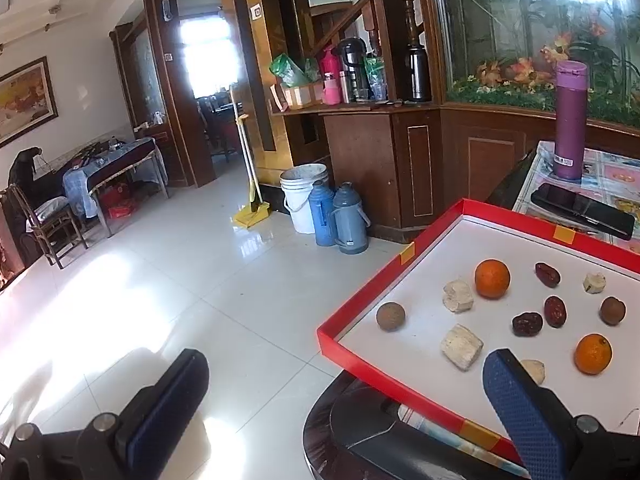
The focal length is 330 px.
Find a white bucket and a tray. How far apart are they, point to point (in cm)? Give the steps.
White bucket: pixel (296, 181), depth ≈ 187.6 cm
Tray: pixel (404, 364), depth ≈ 23.6 cm
Gap across the image ≈ 60.1 cm
Depth gap = 187.6 − 23.6 = 164.0 cm
Total distance = √(gap across the image² + depth gap²) = √(60.1² + 164.0²) = 174.7 cm
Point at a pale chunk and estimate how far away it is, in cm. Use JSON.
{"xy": [462, 347], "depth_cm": 21.7}
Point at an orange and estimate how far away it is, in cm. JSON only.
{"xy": [593, 352], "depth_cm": 18.5}
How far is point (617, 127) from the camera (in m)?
0.940
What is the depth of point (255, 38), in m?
1.727
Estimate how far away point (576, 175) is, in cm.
50.3
